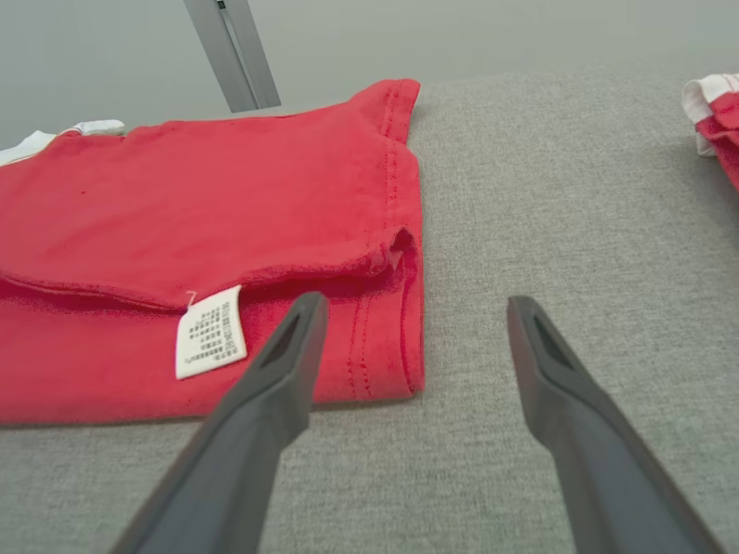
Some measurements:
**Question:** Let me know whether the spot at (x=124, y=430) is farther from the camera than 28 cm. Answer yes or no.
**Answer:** No

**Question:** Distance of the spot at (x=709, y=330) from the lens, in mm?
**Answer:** 150 mm

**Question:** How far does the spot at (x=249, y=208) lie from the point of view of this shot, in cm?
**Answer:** 23.7 cm

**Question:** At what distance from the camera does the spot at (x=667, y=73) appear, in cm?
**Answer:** 30.2 cm

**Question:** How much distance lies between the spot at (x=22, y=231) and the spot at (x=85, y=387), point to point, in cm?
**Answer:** 14.8 cm

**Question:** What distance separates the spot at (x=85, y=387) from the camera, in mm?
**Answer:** 172 mm

